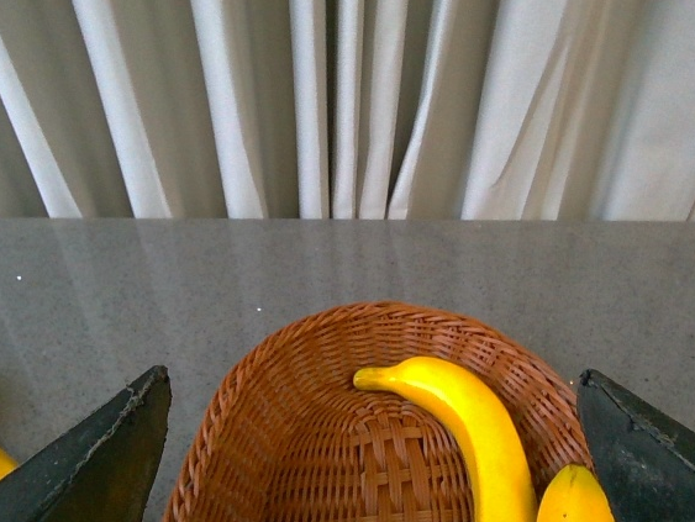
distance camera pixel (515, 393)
34.8 cm.

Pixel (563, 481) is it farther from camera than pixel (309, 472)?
No.

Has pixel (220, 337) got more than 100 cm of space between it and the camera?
No.

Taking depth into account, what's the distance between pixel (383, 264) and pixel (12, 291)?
42.2 cm.

